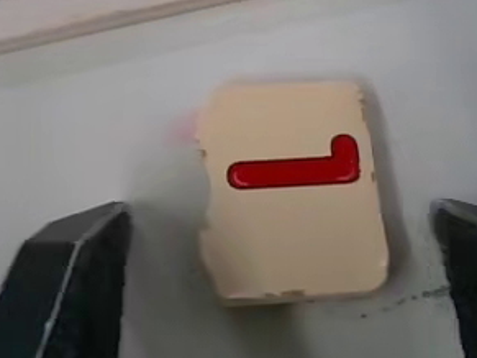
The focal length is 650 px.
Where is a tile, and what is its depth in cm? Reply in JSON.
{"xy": [294, 224], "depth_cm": 9.9}
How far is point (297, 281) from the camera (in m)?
0.096
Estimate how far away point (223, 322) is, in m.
0.100
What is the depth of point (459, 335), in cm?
9.8
